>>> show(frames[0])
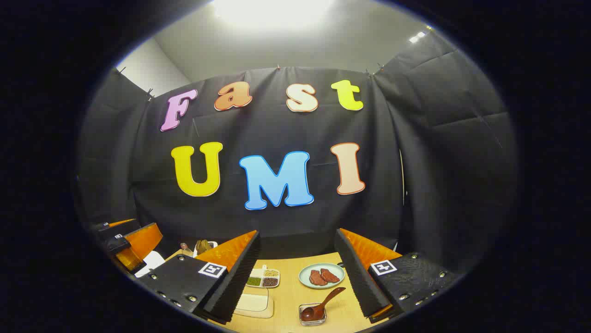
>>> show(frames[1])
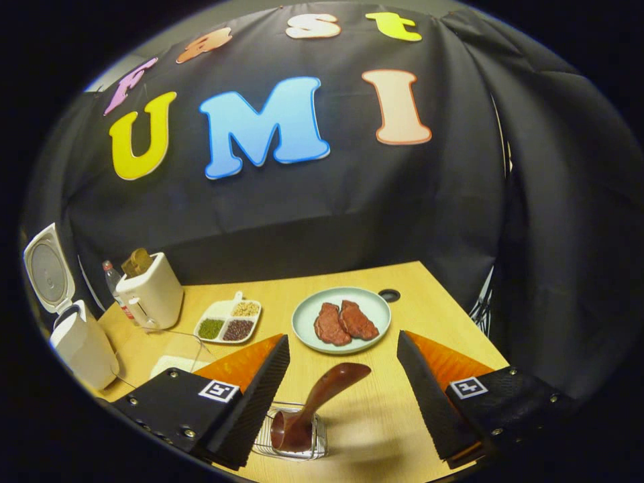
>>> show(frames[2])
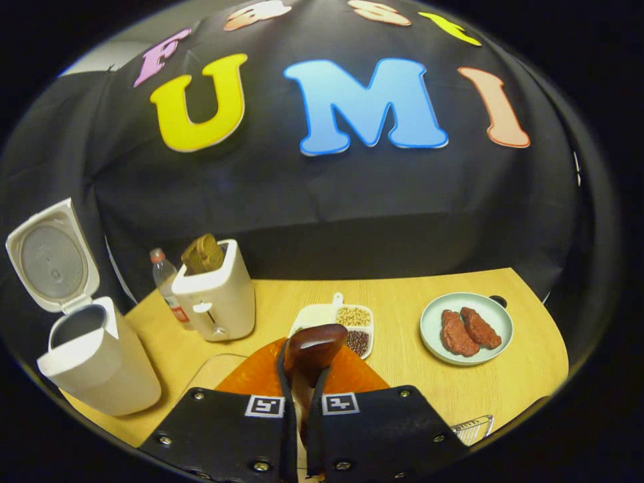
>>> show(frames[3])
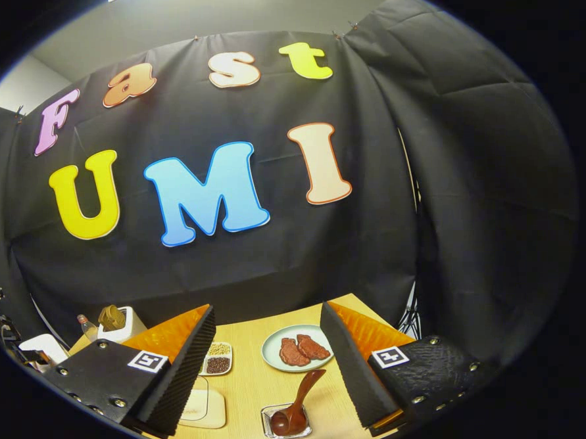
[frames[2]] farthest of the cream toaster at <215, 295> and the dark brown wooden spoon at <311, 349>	The cream toaster.
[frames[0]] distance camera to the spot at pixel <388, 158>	0.769 m.
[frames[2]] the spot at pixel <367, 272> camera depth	0.527 m.
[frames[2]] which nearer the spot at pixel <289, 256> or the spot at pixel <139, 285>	The spot at pixel <289, 256>.
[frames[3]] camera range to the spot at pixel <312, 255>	0.663 m.
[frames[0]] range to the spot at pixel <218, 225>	0.639 m.
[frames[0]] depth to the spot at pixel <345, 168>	0.756 m.
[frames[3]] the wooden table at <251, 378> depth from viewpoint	0.358 m.
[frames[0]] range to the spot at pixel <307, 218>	0.705 m.
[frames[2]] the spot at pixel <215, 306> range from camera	0.332 m.
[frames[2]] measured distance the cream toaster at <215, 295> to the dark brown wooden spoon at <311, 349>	0.305 m.
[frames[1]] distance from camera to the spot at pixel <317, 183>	0.529 m.
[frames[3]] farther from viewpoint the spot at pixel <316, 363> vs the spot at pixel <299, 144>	The spot at pixel <299, 144>.
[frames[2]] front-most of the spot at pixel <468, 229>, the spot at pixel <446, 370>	The spot at pixel <446, 370>.
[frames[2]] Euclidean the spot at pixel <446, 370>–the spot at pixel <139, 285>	1.023 m.
